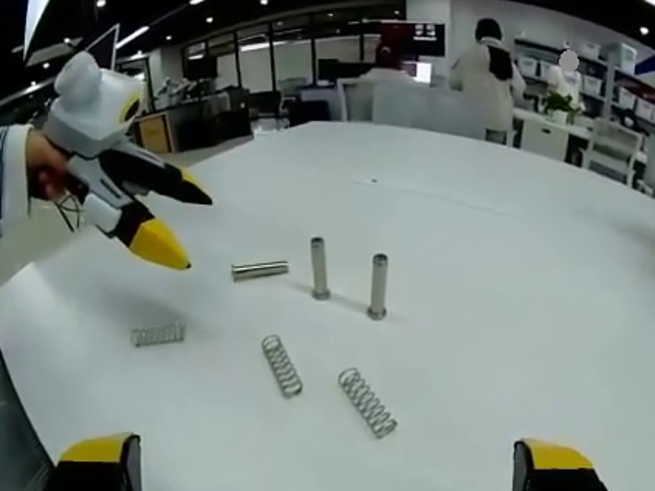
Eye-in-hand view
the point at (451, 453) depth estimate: 16.3 centimetres
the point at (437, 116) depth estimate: 121.5 centimetres
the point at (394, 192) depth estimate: 52.8 centimetres
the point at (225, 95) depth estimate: 464.0 centimetres
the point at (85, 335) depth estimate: 26.5 centimetres
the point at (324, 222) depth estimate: 44.0 centimetres
